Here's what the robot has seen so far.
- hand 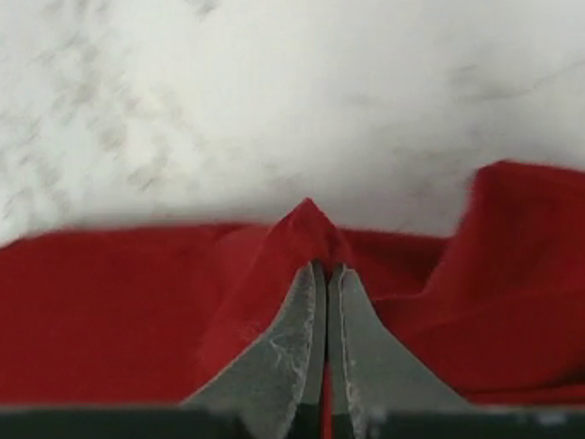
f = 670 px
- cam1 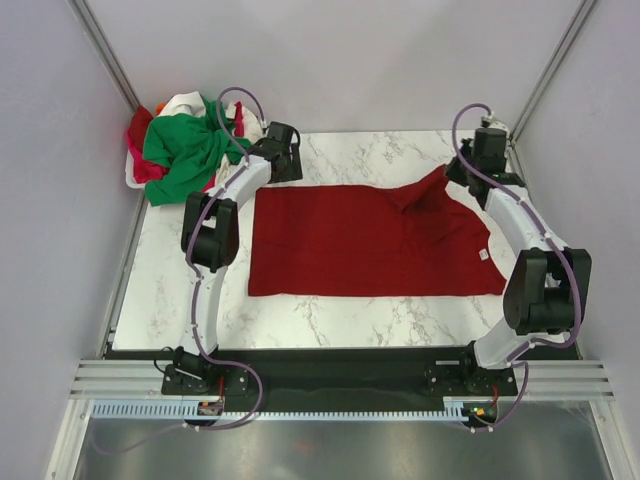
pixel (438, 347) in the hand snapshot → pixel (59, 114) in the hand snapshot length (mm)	267
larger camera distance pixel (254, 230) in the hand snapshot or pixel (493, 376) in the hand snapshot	pixel (254, 230) in the hand snapshot
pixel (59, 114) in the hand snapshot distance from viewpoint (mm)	414
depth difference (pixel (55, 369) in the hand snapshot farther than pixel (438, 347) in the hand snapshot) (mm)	111
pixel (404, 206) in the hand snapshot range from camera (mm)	318
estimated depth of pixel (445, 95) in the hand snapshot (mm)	311
